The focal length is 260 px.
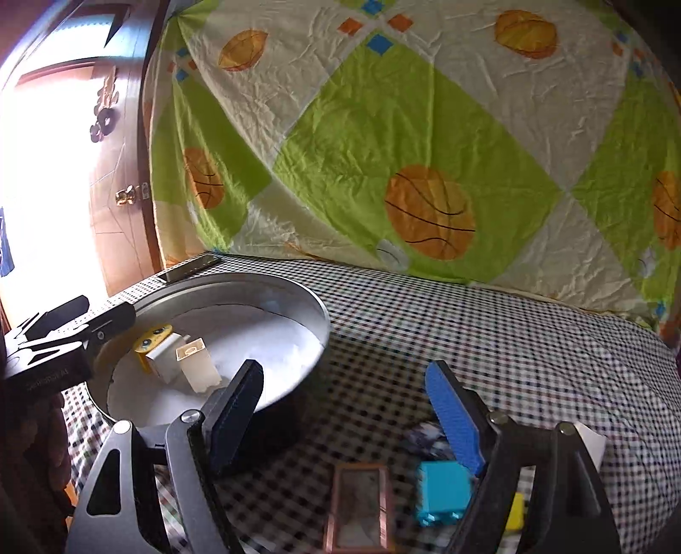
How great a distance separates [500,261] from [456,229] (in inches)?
3.80

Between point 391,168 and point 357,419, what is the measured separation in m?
0.362

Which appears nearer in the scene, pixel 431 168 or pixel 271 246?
pixel 431 168

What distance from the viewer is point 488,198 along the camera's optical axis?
13.70 inches

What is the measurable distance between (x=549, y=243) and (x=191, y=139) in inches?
30.88

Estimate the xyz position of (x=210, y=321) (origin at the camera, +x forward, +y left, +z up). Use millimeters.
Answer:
(332, 186, -40)

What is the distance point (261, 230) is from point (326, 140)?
0.799ft

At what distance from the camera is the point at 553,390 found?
8.20 inches

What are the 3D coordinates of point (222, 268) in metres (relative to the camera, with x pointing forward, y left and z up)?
(0.537, 0.270, 0.055)

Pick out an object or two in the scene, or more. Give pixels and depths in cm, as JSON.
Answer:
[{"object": "teal block", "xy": [443, 494], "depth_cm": 11.7}]

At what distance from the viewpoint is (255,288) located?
0.342m

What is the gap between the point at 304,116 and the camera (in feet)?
1.269

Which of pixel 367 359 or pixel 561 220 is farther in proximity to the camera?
pixel 561 220

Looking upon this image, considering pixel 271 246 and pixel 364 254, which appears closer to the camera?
pixel 364 254

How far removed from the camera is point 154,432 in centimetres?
6.0

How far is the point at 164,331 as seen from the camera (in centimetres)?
25.6

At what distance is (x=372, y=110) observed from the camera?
34.7cm

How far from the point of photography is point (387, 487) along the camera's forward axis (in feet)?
0.450
